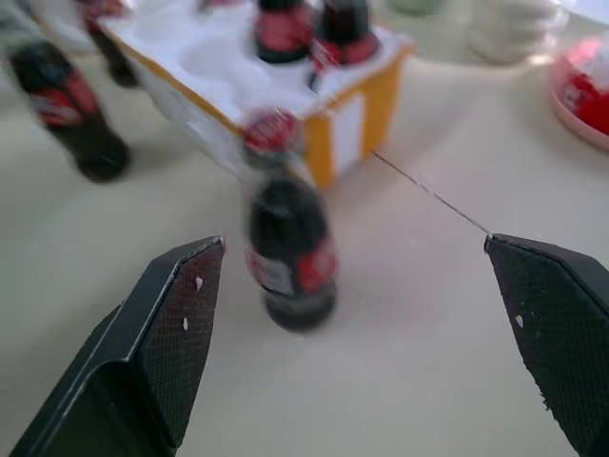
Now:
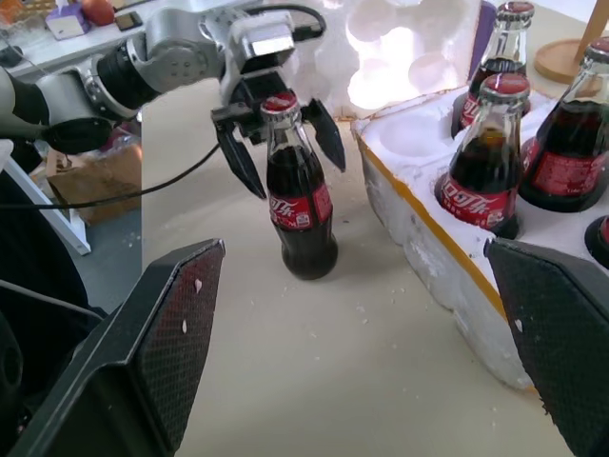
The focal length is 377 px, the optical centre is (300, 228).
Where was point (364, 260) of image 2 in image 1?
[161, 155]
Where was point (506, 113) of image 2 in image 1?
out of view
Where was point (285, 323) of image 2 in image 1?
[94, 225]
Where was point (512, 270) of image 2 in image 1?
on the gripper
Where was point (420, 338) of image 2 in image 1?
[214, 200]
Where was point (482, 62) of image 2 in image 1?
out of view
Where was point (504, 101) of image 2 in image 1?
out of view
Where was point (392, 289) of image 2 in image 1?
[187, 171]
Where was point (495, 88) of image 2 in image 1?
out of view
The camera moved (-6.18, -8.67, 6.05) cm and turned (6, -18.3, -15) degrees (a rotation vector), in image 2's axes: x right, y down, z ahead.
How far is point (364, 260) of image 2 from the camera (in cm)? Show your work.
Match in image 1: (161, 155)
Lens distortion: small
Corrected for the turn = (161, 155) rotated by (-6, 18.3, 15) degrees = (304, 182)
Disparity in y = 182 - 260 = -78 px
Pixels from centre = 182 - 228 = -46 px
Depth = (focal length * move down - pixels from centre * move ahead) / disparity = (377 * (-8.67) - (-46) * 6.05) / (-78) = (-3268.59 - (-278.3)) / (-78) = -2990.29 / (-78) = 38.3 cm
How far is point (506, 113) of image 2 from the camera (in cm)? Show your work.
Match in image 1: out of view, so can't triangulate
Depth: about 22.6 cm
